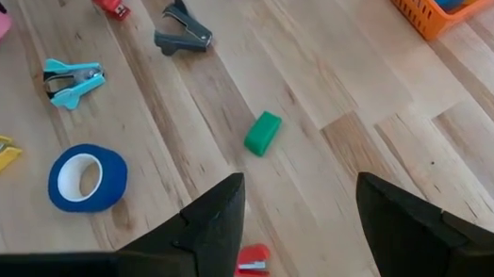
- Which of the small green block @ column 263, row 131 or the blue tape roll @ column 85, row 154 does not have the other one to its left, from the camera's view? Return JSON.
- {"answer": "the blue tape roll"}
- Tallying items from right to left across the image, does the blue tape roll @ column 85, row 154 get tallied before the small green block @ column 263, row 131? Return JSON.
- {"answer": "no"}
